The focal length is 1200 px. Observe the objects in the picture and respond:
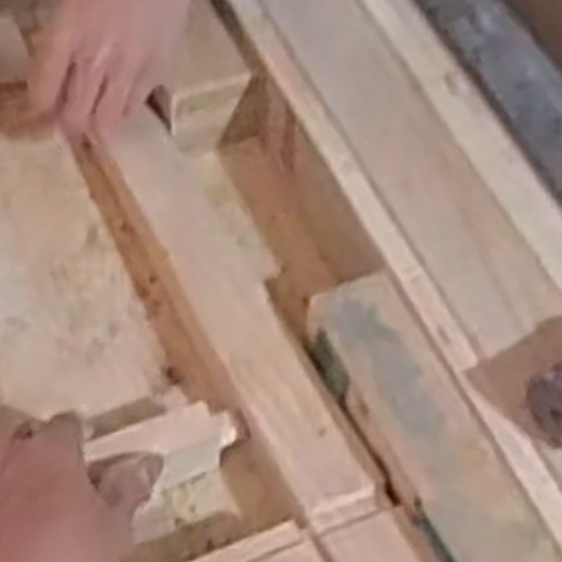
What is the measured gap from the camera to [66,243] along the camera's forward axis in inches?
30.66

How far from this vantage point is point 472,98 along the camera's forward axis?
0.764 m

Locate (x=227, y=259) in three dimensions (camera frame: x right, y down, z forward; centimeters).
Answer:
(-3.3, -1.3, 74.1)

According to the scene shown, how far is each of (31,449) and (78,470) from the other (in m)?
0.028

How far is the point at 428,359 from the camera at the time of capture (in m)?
0.662

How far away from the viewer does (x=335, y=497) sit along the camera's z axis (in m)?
0.635

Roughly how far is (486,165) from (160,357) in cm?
23.1

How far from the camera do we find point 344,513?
24.74 inches

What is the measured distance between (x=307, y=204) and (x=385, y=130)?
8.0 centimetres

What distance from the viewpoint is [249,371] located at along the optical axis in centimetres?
67.9

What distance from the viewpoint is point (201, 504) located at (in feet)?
2.247

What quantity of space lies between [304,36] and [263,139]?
71 millimetres

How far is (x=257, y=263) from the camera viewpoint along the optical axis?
30.08 inches

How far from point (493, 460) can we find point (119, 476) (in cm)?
19.5

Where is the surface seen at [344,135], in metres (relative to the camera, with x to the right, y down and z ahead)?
(0.039, -0.089, 0.743)

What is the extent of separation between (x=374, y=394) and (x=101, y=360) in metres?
0.184

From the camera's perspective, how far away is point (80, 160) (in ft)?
2.702

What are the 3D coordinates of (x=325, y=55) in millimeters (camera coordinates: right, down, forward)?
(28, -144, 782)
